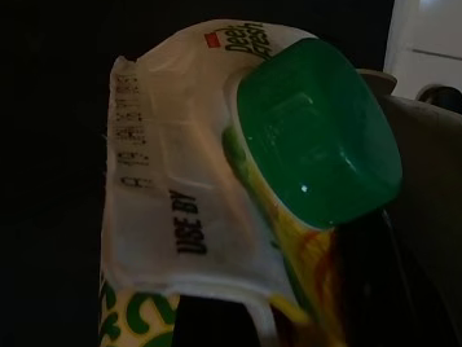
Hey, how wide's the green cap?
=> approximately 2.0 centimetres
